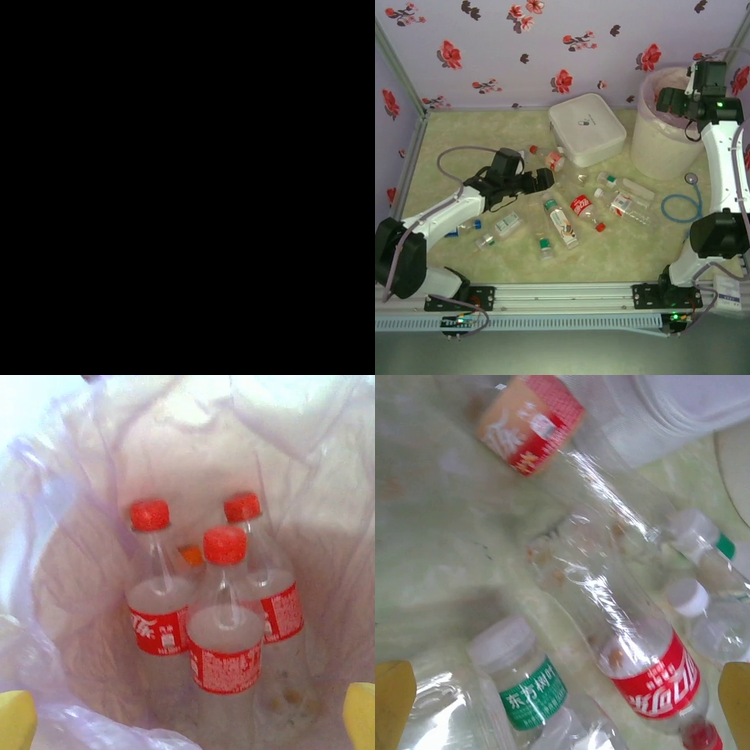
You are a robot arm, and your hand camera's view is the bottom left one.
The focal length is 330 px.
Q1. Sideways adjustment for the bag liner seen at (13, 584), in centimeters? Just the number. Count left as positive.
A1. +7.8

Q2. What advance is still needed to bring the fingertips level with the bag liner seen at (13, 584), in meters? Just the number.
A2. 0.062

